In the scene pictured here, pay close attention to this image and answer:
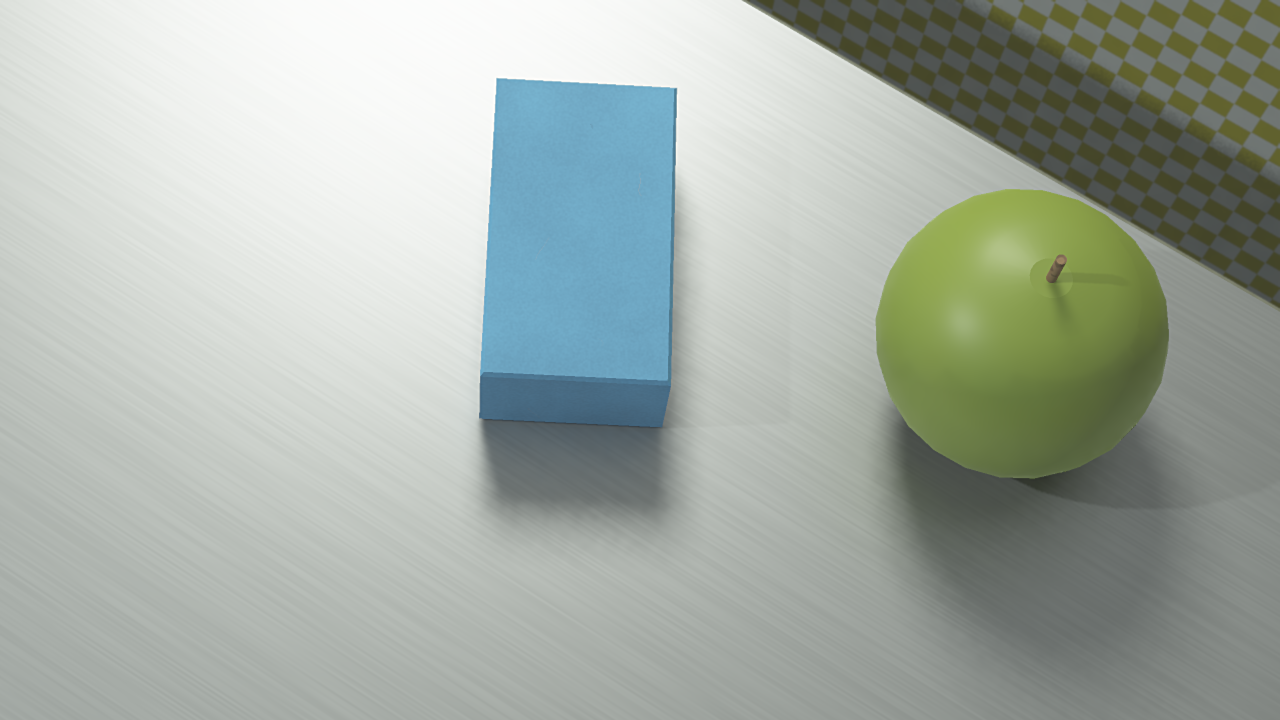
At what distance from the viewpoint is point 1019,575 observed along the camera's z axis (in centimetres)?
58.2

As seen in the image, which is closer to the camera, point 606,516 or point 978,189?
point 606,516

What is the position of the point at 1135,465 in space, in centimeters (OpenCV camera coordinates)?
(12.4, 2.6, 59.5)

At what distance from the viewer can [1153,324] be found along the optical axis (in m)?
0.551

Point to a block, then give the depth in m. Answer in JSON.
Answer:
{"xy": [580, 254], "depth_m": 0.574}

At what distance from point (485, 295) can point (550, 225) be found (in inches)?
0.95

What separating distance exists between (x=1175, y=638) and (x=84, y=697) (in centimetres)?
26.1

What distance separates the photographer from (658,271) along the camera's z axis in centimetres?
57.4

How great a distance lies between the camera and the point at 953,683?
0.570m

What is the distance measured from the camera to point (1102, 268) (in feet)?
1.790

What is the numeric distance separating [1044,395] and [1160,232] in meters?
0.616

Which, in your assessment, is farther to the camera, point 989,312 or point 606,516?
point 606,516

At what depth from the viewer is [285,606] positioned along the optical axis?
1.857 feet

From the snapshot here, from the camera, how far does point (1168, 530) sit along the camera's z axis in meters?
0.589

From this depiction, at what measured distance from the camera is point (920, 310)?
1.804 feet

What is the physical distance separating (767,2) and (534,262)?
616 millimetres

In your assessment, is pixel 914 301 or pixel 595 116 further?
pixel 595 116

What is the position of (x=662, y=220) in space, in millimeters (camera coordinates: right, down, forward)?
(5, -34, 579)
